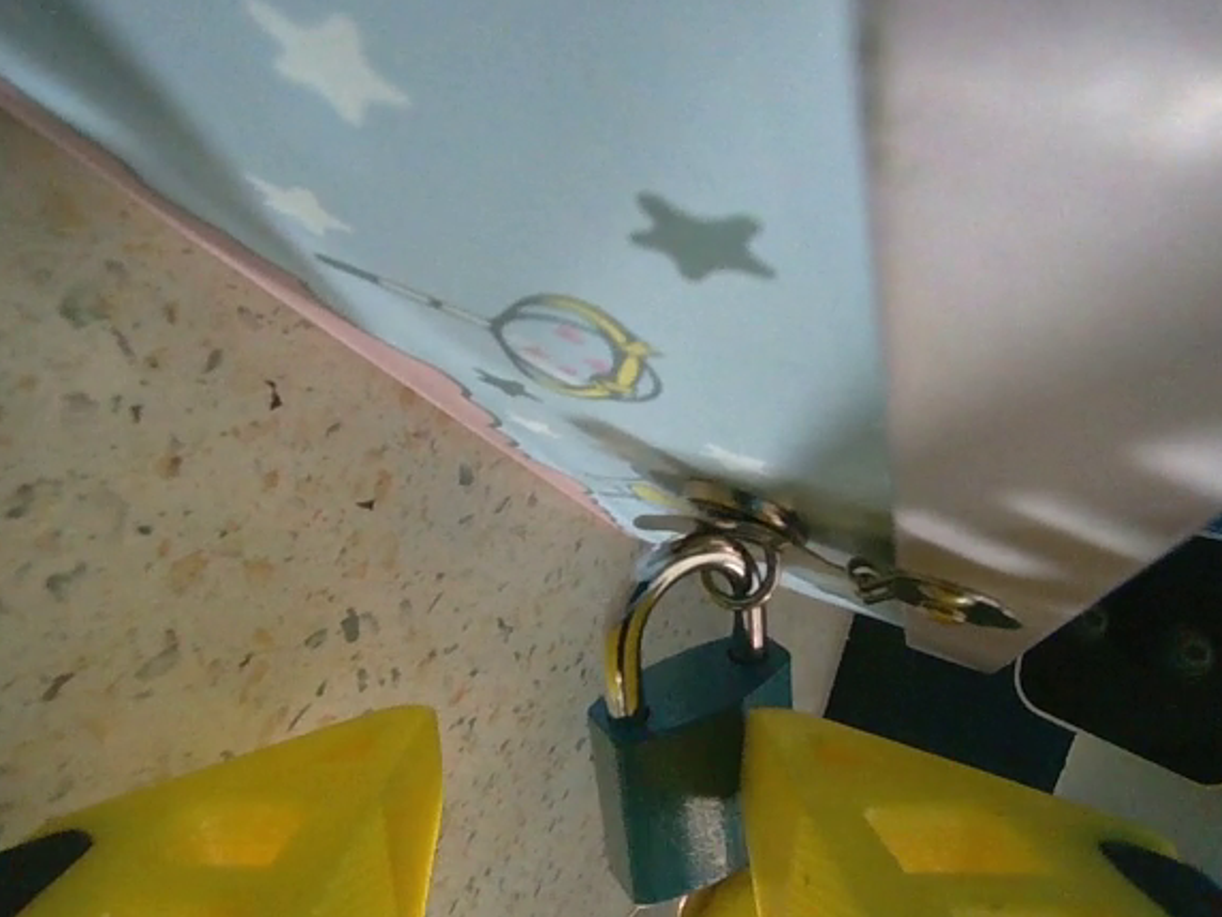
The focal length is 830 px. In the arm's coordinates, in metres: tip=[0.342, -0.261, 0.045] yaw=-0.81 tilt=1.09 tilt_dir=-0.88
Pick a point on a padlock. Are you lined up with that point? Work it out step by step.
Padlock: at (667, 727)
Going straight down, the gripper lands at: (590, 749)
Error right in the image ≈ 0.003 m
Error up in the image ≈ 0.005 m
Image right, in the arm's axes = (cos(yaw), sin(yaw)) = (cos(-0.81), sin(-0.81)) = (0.689, -0.724)
Image up, in the arm's axes = (-sin(yaw), cos(yaw)) = (0.724, 0.689)
Move = error right * image right + error up * image up = 0.003 * (0.689, -0.724) + 0.005 * (0.724, 0.689) = (0.006, 0.001) m
Goal = tip + move = (0.342, -0.261) + (0.006, 0.001) = (0.348, -0.260) m
Distance to move = sqrt(0.006^2 + 0.001^2) = 0.006 m
Lined up (within 0.02 m)? 0.006 < 0.02, so yes
